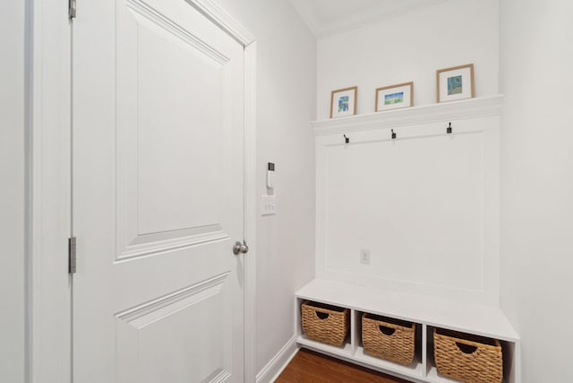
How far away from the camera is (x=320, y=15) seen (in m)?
2.25

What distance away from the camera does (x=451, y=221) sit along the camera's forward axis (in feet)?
6.31

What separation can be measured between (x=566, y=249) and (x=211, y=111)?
1485 mm

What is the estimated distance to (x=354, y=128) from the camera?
221cm

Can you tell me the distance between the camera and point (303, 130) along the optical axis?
7.10 ft

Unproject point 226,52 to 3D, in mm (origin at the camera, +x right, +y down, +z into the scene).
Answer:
(-304, -697, 1345)

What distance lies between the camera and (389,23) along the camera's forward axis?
215cm

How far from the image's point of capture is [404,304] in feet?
6.05

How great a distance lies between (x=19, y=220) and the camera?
67 cm

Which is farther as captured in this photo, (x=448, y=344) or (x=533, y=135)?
(x=448, y=344)

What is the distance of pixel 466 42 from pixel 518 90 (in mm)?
705

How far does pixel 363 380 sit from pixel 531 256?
1.22 metres

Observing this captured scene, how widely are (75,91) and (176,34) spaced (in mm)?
511

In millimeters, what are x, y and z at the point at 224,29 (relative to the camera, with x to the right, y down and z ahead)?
(-310, -807, 1333)

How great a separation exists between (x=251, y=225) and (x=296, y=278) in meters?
0.78

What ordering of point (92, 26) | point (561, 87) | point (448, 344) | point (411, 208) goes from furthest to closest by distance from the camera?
1. point (411, 208)
2. point (448, 344)
3. point (561, 87)
4. point (92, 26)

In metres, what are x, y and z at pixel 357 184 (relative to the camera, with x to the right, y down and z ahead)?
(0.59, -0.06, 2.23)

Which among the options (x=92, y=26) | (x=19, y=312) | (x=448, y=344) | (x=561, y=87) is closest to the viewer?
(x=19, y=312)

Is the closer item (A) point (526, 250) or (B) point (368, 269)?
(A) point (526, 250)

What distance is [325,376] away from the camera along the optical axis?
1757 mm

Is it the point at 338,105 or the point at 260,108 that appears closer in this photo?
the point at 260,108

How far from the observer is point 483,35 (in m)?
1.85

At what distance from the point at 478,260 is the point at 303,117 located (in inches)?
64.2
